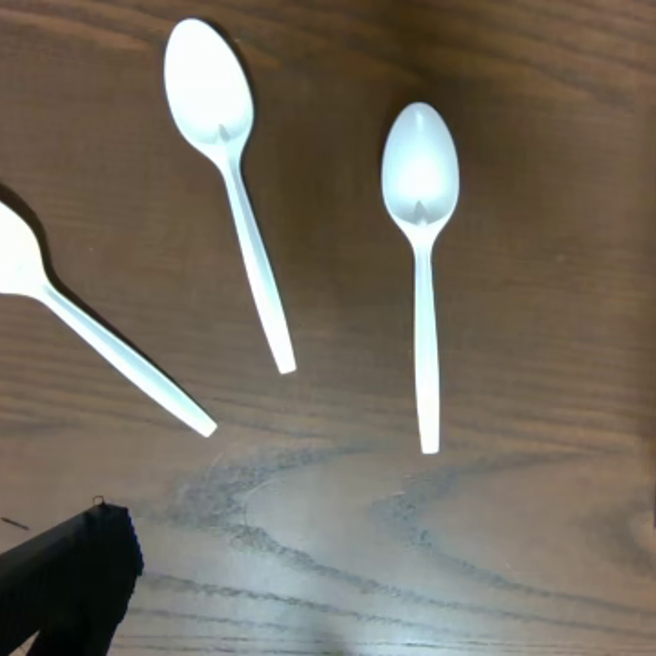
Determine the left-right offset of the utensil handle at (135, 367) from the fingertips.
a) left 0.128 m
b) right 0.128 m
a
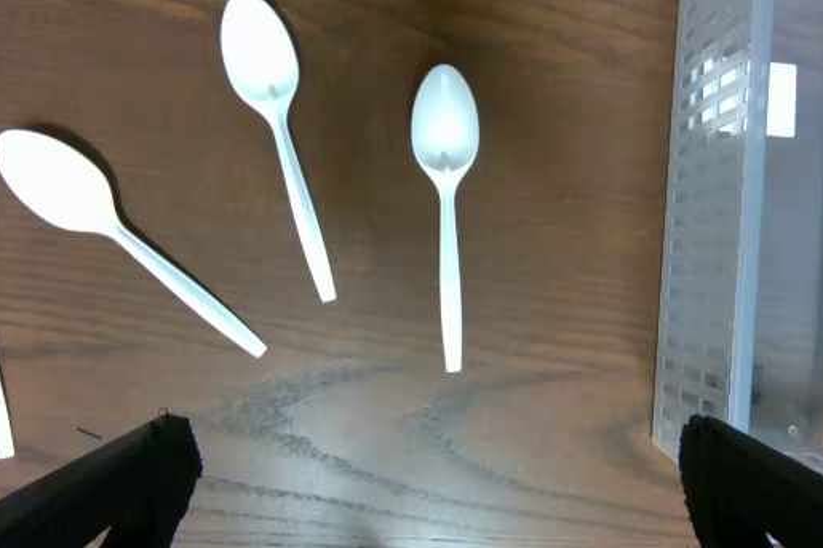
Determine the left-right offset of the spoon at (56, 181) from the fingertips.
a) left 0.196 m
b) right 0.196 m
a
